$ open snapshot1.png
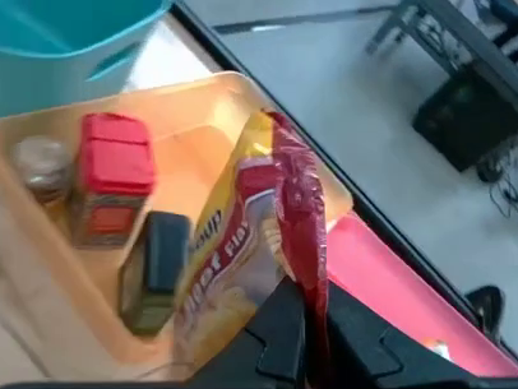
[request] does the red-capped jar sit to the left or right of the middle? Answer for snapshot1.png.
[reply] Left
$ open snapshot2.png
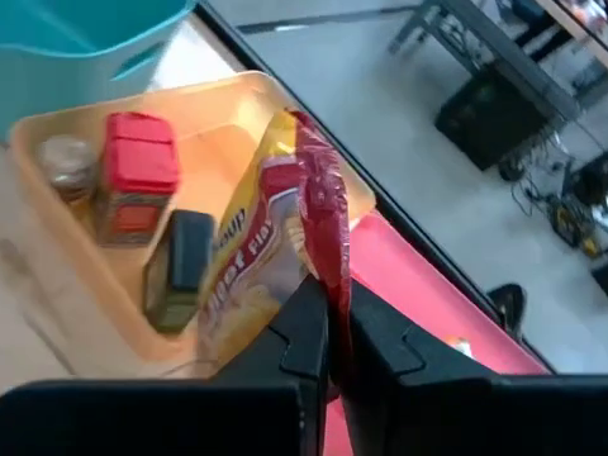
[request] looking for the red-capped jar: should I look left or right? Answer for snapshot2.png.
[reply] Left
